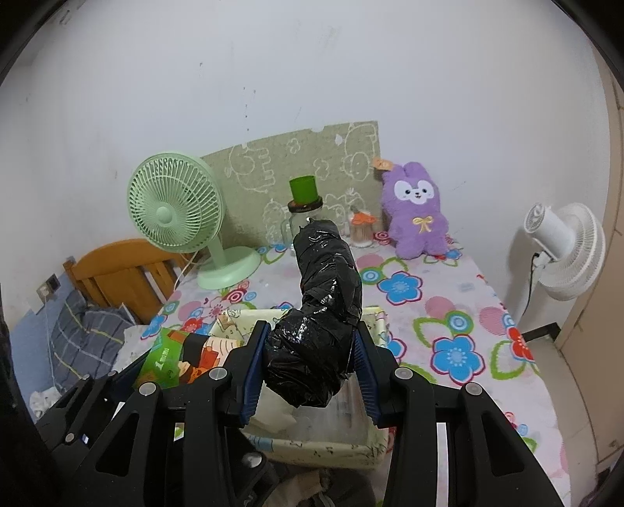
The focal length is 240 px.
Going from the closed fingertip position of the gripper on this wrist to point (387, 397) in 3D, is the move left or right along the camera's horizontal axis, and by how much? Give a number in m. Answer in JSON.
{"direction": "right", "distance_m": 0.024}

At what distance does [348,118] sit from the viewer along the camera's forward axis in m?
0.467

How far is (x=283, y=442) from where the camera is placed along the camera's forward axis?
0.467 feet

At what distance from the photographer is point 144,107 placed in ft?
1.457

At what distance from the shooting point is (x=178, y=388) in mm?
70

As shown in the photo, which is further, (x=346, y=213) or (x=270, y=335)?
(x=346, y=213)

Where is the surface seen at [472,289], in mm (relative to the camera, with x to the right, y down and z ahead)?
(289, 40, 357)

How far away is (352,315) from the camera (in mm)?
111

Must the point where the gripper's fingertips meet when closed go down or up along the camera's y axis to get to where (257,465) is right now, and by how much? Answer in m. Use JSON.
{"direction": "down", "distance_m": 0.027}

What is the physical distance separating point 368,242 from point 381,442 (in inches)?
18.31

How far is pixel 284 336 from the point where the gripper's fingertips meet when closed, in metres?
0.034

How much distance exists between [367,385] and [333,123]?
54.6cm

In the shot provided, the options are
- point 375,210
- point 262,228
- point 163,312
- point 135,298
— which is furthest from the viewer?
point 135,298

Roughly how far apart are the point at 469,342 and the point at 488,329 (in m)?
0.044

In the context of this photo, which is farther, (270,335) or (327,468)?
(327,468)

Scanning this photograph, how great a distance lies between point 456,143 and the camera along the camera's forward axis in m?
0.457

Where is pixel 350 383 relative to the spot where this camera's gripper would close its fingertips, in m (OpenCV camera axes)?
(0.046, 0.101, 0.129)

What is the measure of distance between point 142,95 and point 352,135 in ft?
1.984

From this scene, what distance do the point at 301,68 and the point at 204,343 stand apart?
0.568m

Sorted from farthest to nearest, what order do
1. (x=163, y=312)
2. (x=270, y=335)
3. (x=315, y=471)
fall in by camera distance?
(x=163, y=312) → (x=315, y=471) → (x=270, y=335)

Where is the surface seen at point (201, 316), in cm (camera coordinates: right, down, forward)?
(-22.1, 10.0, 44.7)

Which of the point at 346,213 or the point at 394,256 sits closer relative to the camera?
the point at 394,256

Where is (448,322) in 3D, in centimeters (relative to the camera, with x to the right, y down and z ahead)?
(21.0, 8.4, 31.6)

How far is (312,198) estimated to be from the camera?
0.452 m

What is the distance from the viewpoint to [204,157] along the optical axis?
537 mm

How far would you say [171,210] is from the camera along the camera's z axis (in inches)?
14.64

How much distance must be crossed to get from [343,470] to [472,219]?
2.181ft
